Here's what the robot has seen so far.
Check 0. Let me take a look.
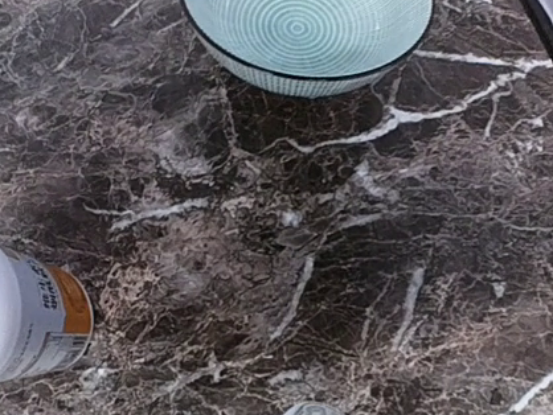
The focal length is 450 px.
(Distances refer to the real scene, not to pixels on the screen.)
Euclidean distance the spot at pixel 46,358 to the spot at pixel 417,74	22.7 cm
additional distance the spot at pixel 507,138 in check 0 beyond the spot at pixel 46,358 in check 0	8.3 cm
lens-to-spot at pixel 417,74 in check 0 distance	23.7 cm
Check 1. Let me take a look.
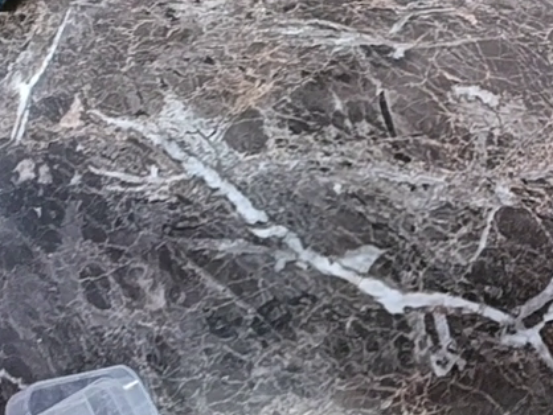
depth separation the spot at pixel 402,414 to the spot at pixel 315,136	2.1 cm
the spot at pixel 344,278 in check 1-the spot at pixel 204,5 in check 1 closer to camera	the spot at pixel 344,278 in check 1
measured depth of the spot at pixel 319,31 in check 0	22.4 cm
